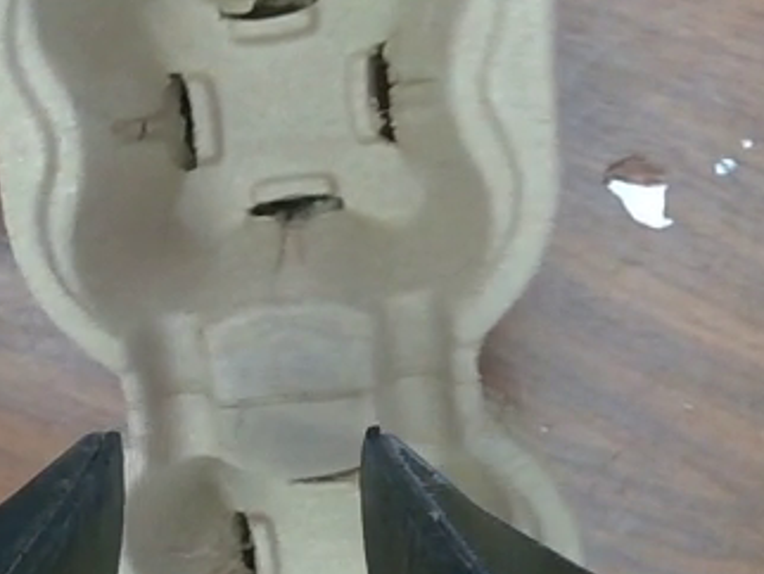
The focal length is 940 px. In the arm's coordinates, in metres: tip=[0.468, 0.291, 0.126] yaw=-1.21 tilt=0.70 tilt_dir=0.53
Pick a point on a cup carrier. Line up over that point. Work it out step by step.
Cup carrier: at (276, 32)
Spot straight below the gripper: (269, 382)
Offset right in the picture: about -0.003 m
Offset up in the picture: about 0.072 m
Picture right, in the arm's axes = (cos(yaw), sin(yaw)) = (cos(-1.21), sin(-1.21)) = (0.353, -0.936)
Picture up, in the arm's axes = (-sin(yaw), cos(yaw)) = (0.936, 0.353)
Move = offset right * picture right + offset up * picture up = -0.003 * (0.353, -0.936) + 0.072 * (0.936, 0.353) = (0.066, 0.028) m
Goal = tip + move = (0.468, 0.291) + (0.066, 0.028) = (0.534, 0.319) m
Distance to move = sqrt(0.066^2 + 0.028^2) = 0.072 m
Lined up to begin with (within 0.02 m)? 0.072 >= 0.02, so no
